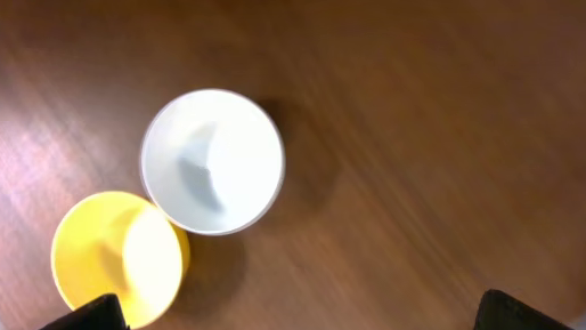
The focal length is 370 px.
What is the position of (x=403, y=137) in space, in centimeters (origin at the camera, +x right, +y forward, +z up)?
(10.0, 33.4, 2.5)

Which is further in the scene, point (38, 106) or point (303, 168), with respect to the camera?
point (38, 106)

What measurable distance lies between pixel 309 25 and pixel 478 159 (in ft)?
0.642

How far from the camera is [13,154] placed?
383 millimetres

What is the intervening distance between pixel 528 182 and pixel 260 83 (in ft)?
0.847

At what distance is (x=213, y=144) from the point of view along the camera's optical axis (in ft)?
1.160

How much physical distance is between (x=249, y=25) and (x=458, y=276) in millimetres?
302

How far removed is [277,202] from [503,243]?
208 millimetres

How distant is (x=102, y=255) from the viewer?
365 mm

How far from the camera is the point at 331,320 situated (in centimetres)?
33.9

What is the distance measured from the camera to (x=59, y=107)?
378mm

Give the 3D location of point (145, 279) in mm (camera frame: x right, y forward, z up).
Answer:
(-145, 363, -112)

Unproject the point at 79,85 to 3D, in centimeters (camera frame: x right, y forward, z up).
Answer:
(-21.1, 37.6, 7.9)

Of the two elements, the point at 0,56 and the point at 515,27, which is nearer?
the point at 515,27

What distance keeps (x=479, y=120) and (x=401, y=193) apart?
9.5 cm

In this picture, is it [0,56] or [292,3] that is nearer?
[292,3]

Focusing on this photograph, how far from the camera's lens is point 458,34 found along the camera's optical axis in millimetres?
330

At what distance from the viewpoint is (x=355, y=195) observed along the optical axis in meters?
0.338

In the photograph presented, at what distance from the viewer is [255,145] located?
1.114 feet

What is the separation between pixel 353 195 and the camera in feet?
1.111

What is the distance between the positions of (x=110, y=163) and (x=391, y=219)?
277mm
